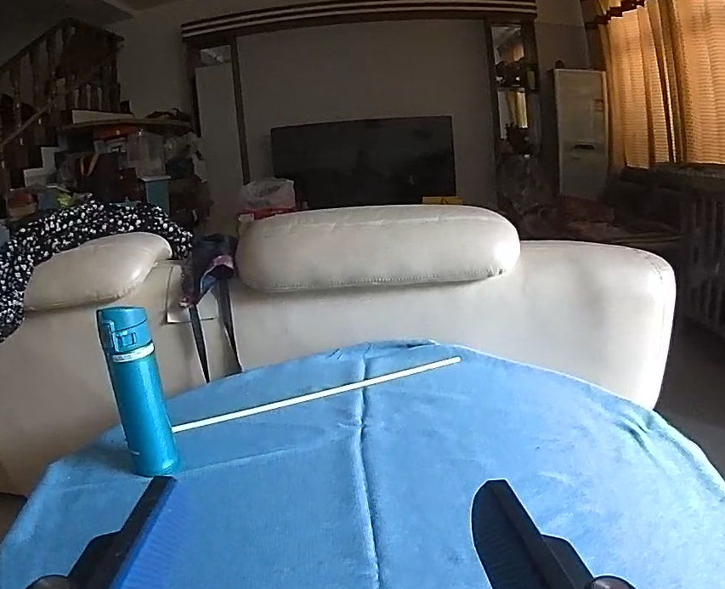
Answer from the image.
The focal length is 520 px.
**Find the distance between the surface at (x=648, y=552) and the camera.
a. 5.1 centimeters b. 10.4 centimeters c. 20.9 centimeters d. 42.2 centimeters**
d

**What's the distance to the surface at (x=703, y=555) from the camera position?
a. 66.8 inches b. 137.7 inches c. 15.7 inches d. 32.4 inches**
c

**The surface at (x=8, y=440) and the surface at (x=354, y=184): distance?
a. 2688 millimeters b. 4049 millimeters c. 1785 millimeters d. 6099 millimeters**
b

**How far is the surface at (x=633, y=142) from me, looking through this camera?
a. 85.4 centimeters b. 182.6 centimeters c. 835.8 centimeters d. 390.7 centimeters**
d

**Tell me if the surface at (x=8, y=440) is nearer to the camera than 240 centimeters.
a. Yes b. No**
a

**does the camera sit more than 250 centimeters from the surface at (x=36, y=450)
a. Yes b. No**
b

